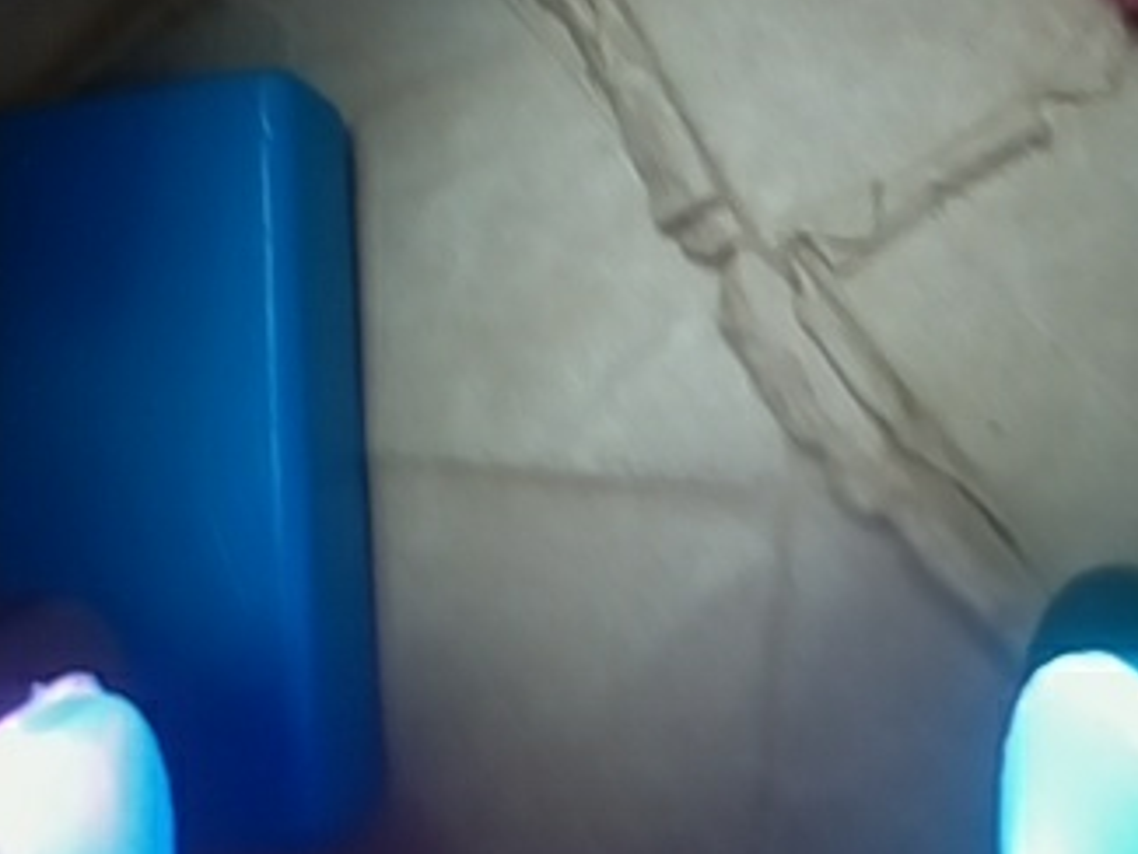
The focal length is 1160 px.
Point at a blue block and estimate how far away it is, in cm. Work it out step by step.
Location: (173, 383)
Endpoints: (155, 90), (192, 834)
Size in the image = sqrt((192 - 155)^2 + (834 - 90)^2) = 745 px
Actual size: about 6.2 cm
Distance = focal length * actual size / size in the image = 1160 * 6.2 / 745 = 9.7 cm
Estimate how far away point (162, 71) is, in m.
0.117
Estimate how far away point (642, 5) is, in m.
0.112
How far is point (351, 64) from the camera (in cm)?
11.4
